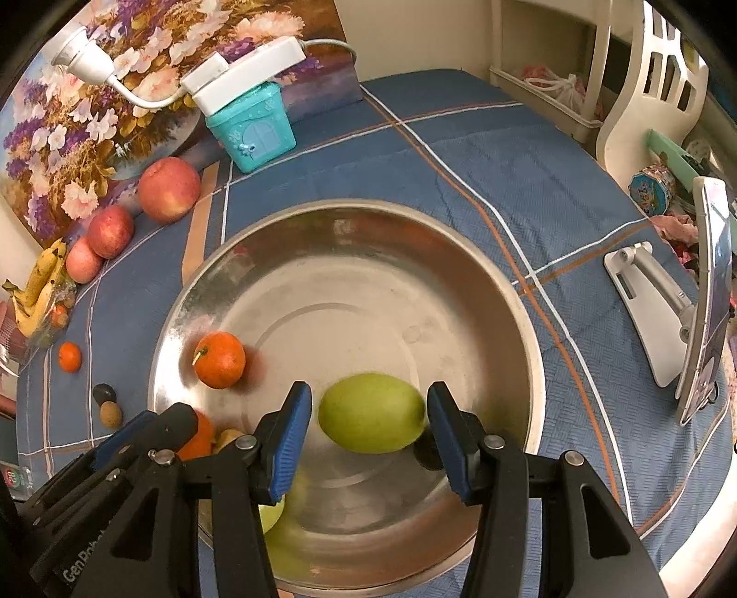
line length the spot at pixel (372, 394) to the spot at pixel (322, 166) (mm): 216
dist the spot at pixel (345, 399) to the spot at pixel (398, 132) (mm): 260
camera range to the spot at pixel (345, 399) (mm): 105
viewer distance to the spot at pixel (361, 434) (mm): 100
